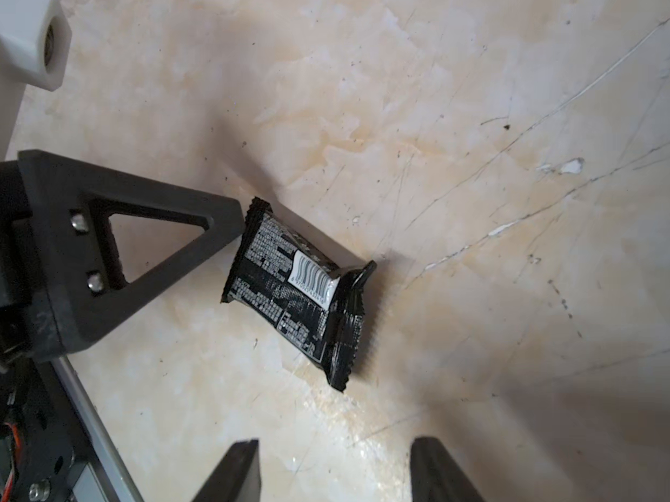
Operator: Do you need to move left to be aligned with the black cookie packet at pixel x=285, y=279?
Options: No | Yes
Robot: Yes
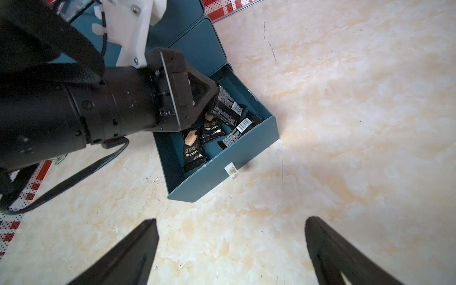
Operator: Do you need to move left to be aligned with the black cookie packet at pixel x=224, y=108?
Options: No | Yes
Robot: Yes
